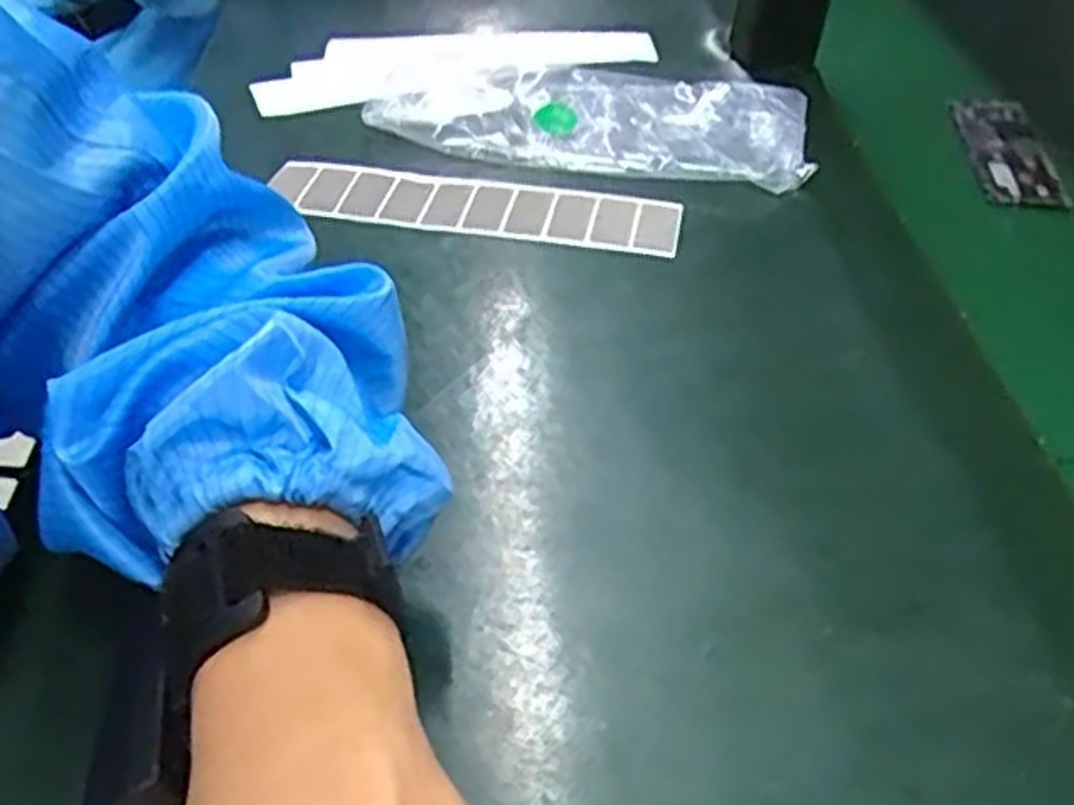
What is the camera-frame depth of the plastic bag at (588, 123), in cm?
54.7
